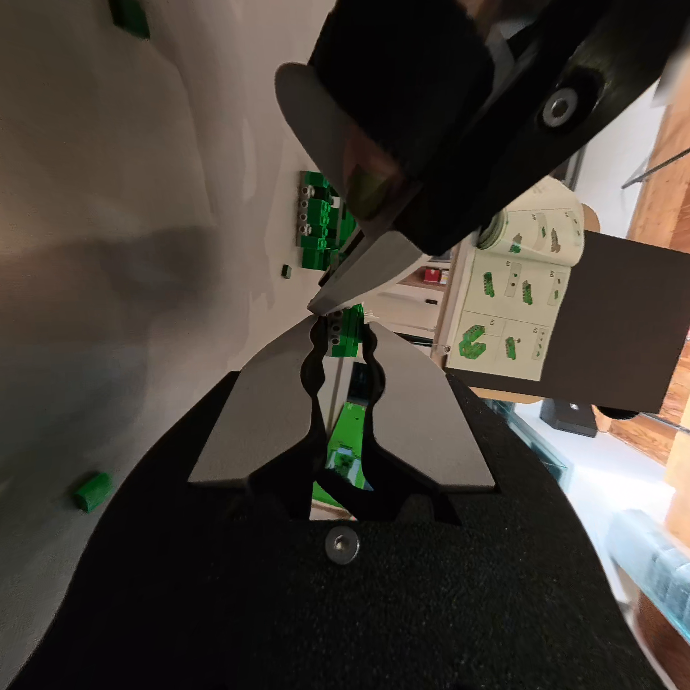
How far apart are the point at (461, 159) and the open instruction booklet seen at (522, 283) in real space, point to point?
[A] 16.9 cm [B] 28.6 cm [C] 48.4 cm [D] 81.8 cm
Answer: [C]
distance camera the point at (679, 576)
[A] 184.2 cm [B] 267.5 cm [C] 87.3 cm [D] 126.8 cm
Answer: [A]
Can you tell how far the point at (461, 159) is from the camera?
[A] 6.5 cm [B] 3.5 cm [C] 1.9 cm [D] 11.8 cm
Answer: [A]
Which would the camera see as farther away: the point at (579, 482) or the open instruction booklet seen at (522, 283)?
[A] the point at (579, 482) [B] the open instruction booklet seen at (522, 283)
Answer: [A]
Which one is more distant from the lens: the point at (633, 534) or the point at (363, 156)?
[A] the point at (633, 534) [B] the point at (363, 156)
Answer: [A]
